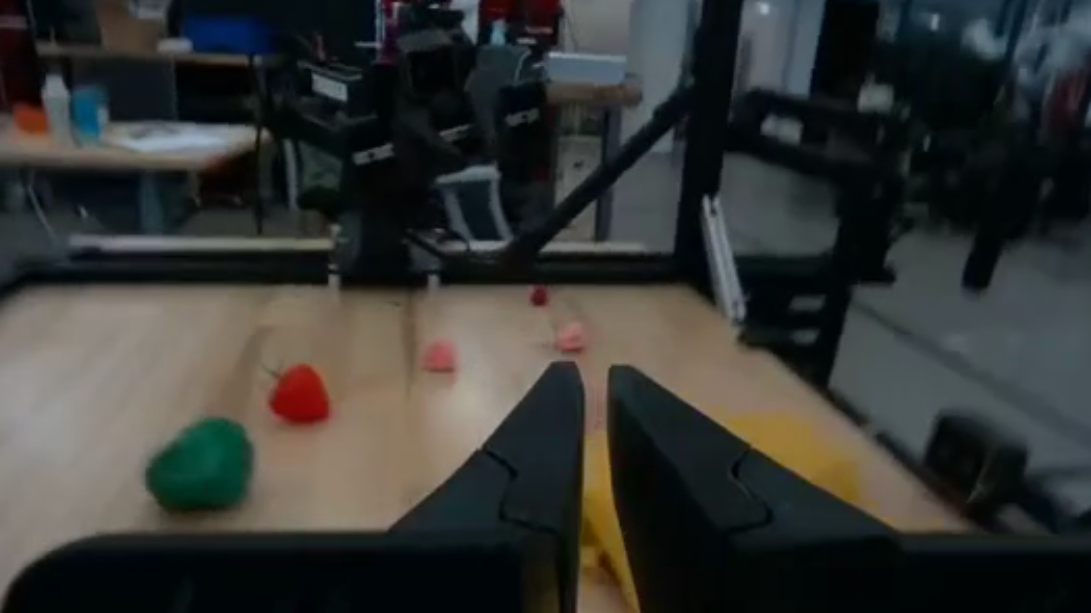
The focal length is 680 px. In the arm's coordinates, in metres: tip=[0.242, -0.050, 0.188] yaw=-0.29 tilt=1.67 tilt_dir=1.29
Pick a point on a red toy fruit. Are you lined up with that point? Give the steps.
Red toy fruit: pixel (300, 402)
Going straight down, the gripper lands: below the image
Gap right in the image ≈ -0.158 m
Gap up in the image ≈ 0.329 m
Image right, in the arm's axes = (cos(yaw), sin(yaw)) = (cos(-0.29), sin(-0.29)) = (0.958, -0.286)
Image up, in the arm's axes = (-sin(yaw), cos(yaw)) = (0.286, 0.958)
Move = gap right × image right + gap up × image up = -0.158 × (0.958, -0.286) + 0.329 × (0.286, 0.958) = (-0.057, 0.360) m
Goal = tip + move = (0.242, -0.050) + (-0.057, 0.360) = (0.185, 0.310) m
Distance to move = √((-0.057)² + 0.360²) = 0.364 m
Lined up (within 0.02 m)? 0.364 ≥ 0.02, so no
